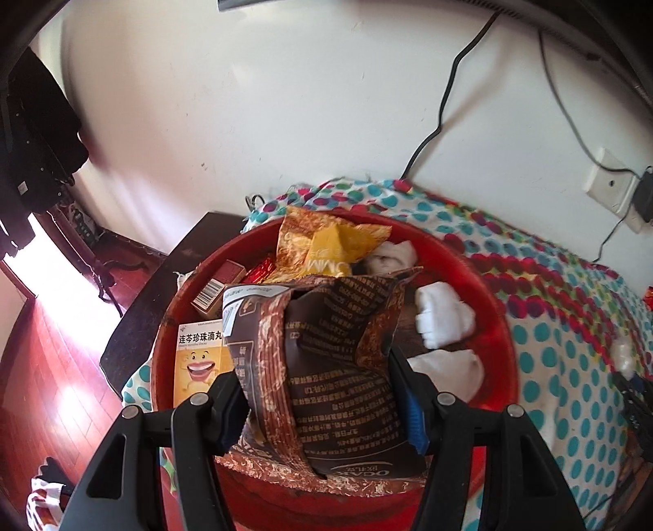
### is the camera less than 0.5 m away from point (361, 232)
Yep

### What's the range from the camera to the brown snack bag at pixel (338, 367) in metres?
0.079

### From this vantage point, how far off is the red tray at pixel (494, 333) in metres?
0.191

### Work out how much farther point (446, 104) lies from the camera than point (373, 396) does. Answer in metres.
0.155

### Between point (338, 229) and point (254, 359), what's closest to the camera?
point (254, 359)

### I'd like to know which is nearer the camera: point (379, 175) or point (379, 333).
point (379, 333)

